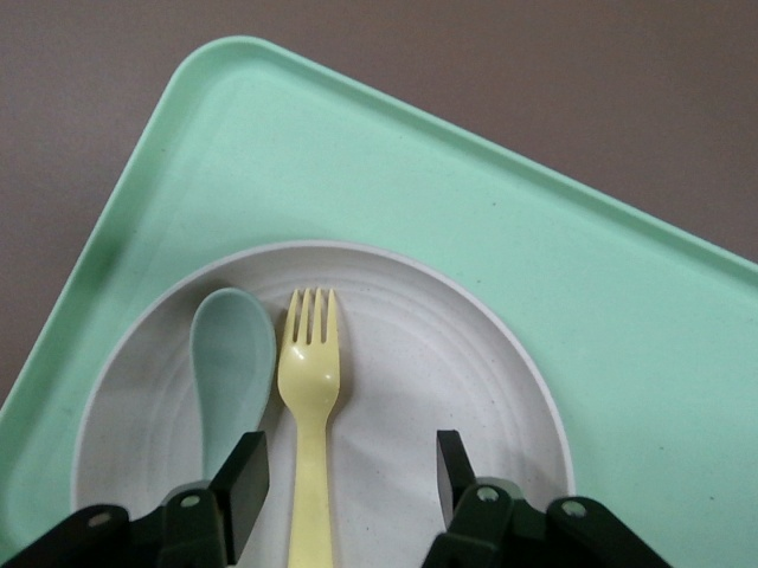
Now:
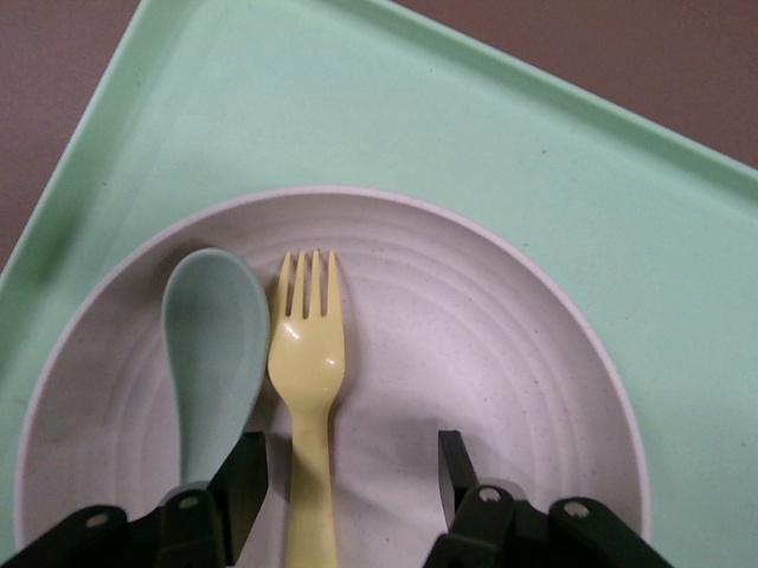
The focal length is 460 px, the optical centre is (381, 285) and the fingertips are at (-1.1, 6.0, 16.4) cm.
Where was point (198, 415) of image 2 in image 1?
[217, 421]
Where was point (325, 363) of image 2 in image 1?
[324, 380]
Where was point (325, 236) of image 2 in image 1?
[322, 277]
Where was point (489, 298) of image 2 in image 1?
[455, 332]
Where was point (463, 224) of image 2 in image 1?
[433, 275]
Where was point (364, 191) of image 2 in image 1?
[348, 243]
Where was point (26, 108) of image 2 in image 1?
[73, 169]
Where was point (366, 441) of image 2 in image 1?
[356, 446]
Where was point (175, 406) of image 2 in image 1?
[199, 412]
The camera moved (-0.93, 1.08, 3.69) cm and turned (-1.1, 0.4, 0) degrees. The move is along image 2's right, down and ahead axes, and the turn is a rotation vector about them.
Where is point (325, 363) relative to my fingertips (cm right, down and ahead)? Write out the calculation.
In image 1: (324, 380)
Lens distortion: small
Without the rotation = (324, 380) rotated by (1.1, -0.4, 0) degrees = (321, 371)
Parallax in y = 371 - 363 = 8 px, too small to triangulate
Depth by eye ≈ 16.3 cm
Right of the camera = (x - centre x) · depth / focal length = (325 - 381) · 16.3 / 460 = -2.0 cm
Down from the camera = (y - centre y) · depth / focal length = (363 - 285) · 16.3 / 460 = 2.8 cm
From the fingertips = (right, down, depth) - fingertips = (-2.0, 2.8, 16.3) - (-1.1, 6.0, 16.4) = (-0.9, -3.2, -0.1) cm
Between the fingers? no
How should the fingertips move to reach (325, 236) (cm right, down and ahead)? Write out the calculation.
In image 1: (322, 277)
Lens distortion: small
Without the rotation = (322, 277) rotated by (1.1, -0.4, 0) degrees = (319, 268)
Parallax in y = 268 - 236 = 32 px
Pixels from centre = 268 - 285 = -17 px
Depth = (focal length · move down - pixels from centre · move ahead) / parallax = (460 · 1.08 - (-17) · 3.69) / 32 = (496.8 - (-62.73)) / 32 = 559.53 / 32 = 17.5 cm
Right of the camera = (x - centre x) · depth / focal length = (325 - 381) · 17.5 / 460 = -2.1 cm
Down from the camera = (y - centre y) · depth / focal length = (236 - 285) · 17.5 / 460 = -1.9 cm
From the fingertips = (right, down, depth) - fingertips = (-2.1, -1.9, 17.5) - (-1.1, 6.0, 16.4) = (-1.0, -7.9, 1.1) cm
Between the fingers? no
